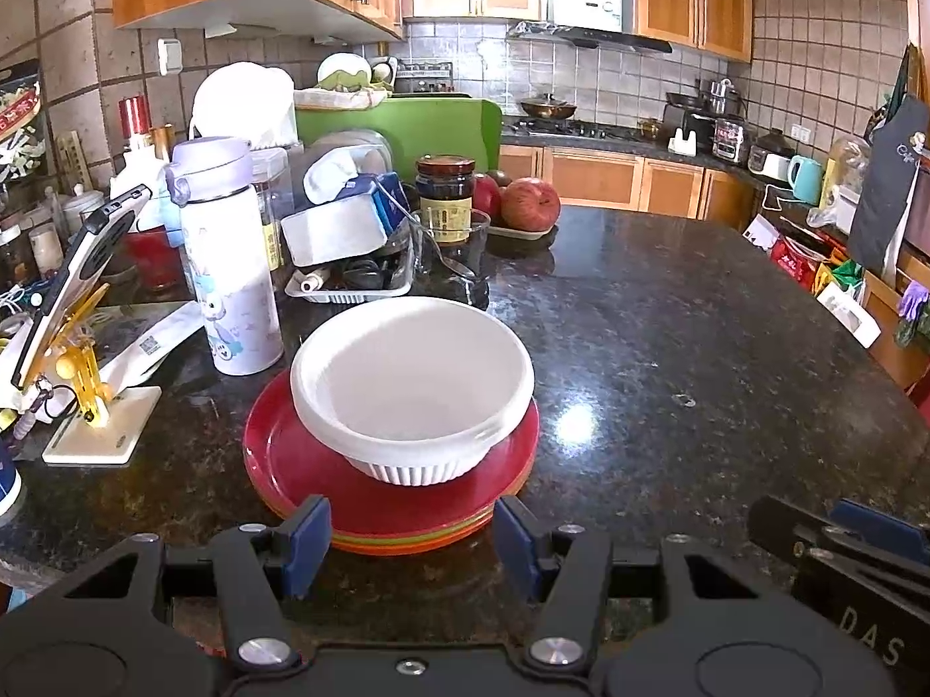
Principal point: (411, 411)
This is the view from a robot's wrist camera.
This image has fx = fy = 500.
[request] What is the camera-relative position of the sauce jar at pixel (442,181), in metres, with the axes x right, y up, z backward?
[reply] 0.030, 0.225, -0.503
